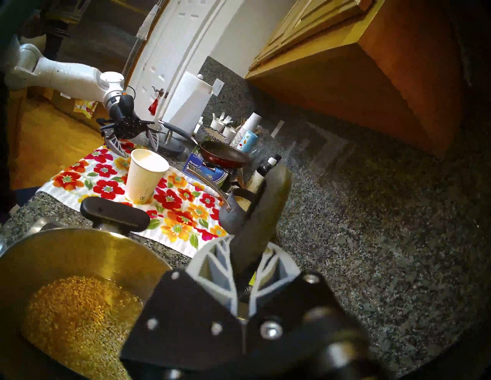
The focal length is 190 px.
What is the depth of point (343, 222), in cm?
42.9
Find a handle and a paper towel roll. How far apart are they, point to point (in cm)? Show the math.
Handle: pixel (113, 217), depth ≈ 20.5 cm
Paper towel roll: pixel (186, 106), depth ≈ 77.0 cm
Gap in the image plane ≈ 39.5 cm
Depth gap = 77.0 - 20.5 = 56.5 cm
Total distance = √(gap in the image plane² + depth gap²) = √(39.5² + 56.5²) = 68.9 cm
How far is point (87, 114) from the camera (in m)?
1.869
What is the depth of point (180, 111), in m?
0.771
